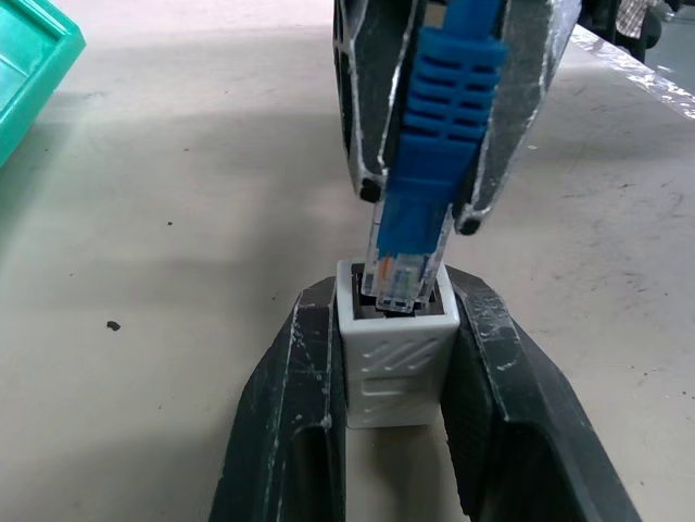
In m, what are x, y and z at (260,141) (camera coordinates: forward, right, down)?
(0.159, -0.033, -0.045)

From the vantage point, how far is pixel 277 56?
0.710 ft

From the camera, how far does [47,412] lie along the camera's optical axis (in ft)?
0.29

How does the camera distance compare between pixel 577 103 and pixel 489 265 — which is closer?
pixel 489 265

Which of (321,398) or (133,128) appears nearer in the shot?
(321,398)

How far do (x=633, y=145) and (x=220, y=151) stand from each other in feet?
0.51

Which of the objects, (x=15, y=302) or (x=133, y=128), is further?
(x=133, y=128)

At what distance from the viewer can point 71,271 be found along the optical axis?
11.6cm

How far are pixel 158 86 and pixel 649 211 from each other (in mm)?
204

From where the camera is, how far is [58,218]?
0.13 m

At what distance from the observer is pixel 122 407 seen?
8.9cm

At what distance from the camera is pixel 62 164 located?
0.499ft

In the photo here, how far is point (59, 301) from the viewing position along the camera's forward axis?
4.31 inches

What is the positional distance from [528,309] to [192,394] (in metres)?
0.08

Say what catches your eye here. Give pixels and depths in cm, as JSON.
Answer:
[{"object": "white coupler", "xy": [393, 364], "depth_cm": 7.8}]

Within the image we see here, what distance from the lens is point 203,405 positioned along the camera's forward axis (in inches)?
3.49

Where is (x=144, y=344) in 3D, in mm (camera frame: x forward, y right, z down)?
(99, -47, 19)
